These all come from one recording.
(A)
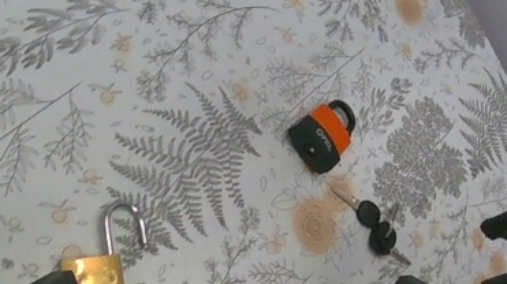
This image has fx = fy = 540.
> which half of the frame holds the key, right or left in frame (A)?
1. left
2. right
2.
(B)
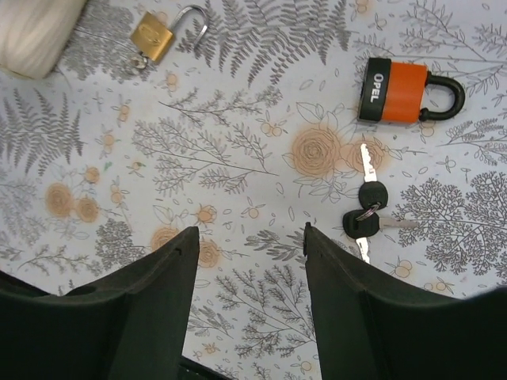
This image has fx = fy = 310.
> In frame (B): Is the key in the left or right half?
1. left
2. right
2.
